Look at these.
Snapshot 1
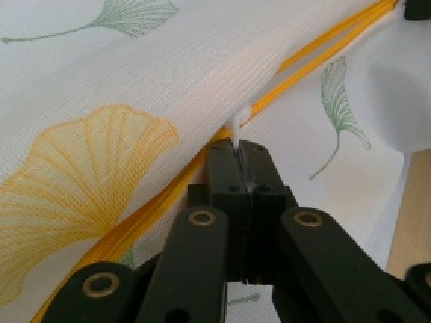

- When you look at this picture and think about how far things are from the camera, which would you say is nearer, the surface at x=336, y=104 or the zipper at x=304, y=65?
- the zipper at x=304, y=65
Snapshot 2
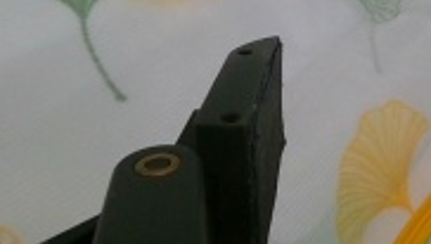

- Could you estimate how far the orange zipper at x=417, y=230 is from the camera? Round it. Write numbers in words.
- seventeen centimetres
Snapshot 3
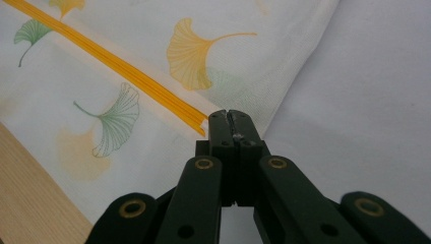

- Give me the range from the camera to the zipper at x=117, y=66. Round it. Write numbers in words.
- seventeen centimetres
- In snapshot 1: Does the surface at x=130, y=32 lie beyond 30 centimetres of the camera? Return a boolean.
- false
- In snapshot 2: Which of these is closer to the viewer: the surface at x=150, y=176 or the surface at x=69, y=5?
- the surface at x=150, y=176
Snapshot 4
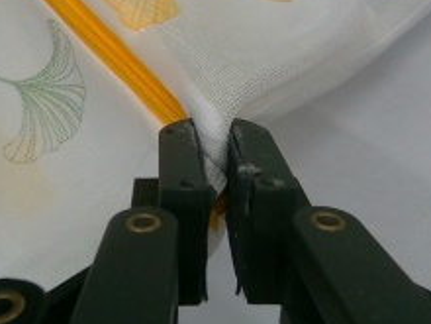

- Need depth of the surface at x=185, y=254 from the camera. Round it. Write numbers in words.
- eight centimetres
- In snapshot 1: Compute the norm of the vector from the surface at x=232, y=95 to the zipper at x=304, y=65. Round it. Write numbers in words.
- seven centimetres
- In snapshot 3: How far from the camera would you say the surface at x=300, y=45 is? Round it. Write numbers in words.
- fourteen centimetres
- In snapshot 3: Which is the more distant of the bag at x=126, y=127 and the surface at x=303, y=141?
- the bag at x=126, y=127
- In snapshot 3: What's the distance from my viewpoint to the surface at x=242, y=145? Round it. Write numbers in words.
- eight centimetres
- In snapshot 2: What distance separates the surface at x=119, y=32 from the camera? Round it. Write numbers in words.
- sixteen centimetres
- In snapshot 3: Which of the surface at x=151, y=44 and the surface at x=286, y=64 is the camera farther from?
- the surface at x=151, y=44
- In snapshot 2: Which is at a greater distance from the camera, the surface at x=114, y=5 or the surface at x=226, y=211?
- the surface at x=114, y=5
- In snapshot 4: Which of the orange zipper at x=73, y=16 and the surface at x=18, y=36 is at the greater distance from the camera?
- the surface at x=18, y=36
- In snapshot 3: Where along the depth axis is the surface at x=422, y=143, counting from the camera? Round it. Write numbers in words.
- eleven centimetres
